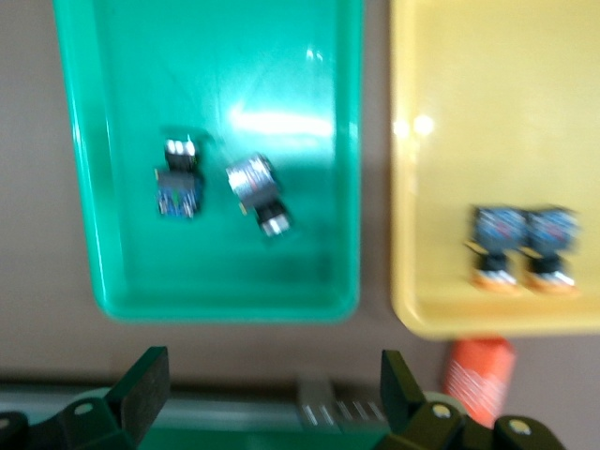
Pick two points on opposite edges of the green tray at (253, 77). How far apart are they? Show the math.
Actual size ≈ 25.0 cm
Edges: (76, 160), (359, 160)
Size in the image = 359 − 76 = 283 px
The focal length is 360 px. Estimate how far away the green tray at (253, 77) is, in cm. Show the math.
Depth = focal length × actual size ÷ size in the image = 360 × 25.0 ÷ 283 = 31.8 cm
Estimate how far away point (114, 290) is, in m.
0.357
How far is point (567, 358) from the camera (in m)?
0.376
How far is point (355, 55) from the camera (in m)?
0.298
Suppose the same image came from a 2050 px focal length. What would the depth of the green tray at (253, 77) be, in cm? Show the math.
Depth = focal length × actual size ÷ size in the image = 2050 × 25.0 ÷ 283 = 181.1 cm
